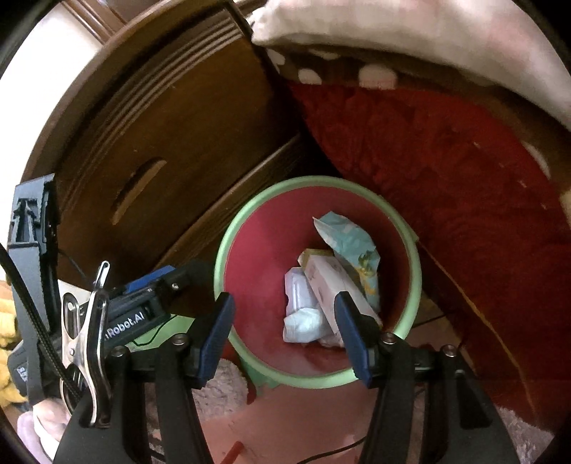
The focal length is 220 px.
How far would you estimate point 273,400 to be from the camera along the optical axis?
37.8 centimetres

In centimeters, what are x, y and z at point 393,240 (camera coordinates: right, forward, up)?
(11.9, 22.3, -0.3)

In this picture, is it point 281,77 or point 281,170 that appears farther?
point 281,170

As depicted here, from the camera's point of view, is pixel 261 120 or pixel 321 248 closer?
pixel 261 120

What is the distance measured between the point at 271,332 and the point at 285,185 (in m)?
0.22

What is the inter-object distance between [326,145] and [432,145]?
0.15 metres

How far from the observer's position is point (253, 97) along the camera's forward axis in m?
0.19

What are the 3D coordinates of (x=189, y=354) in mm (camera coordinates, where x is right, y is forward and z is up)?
(-35, 66, -42)

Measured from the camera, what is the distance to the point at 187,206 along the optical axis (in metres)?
0.24

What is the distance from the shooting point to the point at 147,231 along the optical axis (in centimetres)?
22.2

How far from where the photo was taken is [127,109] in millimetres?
126

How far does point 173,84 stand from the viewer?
13.6cm

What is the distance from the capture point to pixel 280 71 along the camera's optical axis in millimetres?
173

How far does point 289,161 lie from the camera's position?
26.8 centimetres

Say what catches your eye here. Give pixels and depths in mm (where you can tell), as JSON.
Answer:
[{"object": "light blue packet", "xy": [351, 239], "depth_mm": 264}, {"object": "pale pink box", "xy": [327, 282]}, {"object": "brown wooden cabinet", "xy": [171, 124], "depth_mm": 162}, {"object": "bin", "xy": [233, 228], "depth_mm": 272}, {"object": "crumpled white wrapper", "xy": [303, 323]}]

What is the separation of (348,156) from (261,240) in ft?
0.54

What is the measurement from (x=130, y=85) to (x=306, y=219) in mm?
267

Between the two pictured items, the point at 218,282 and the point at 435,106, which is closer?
the point at 435,106
